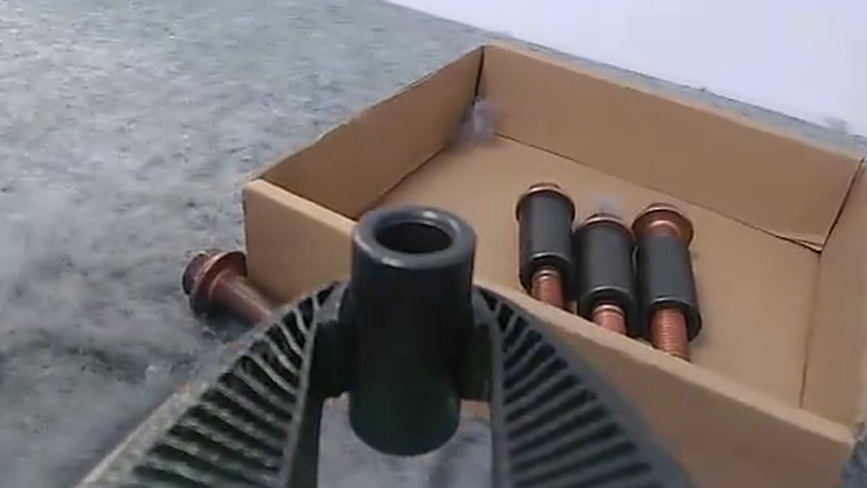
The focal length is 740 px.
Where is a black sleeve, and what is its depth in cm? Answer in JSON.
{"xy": [407, 317], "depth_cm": 10.3}
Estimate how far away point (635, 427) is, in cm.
8.7
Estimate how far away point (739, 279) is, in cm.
26.2
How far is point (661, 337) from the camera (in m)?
0.215
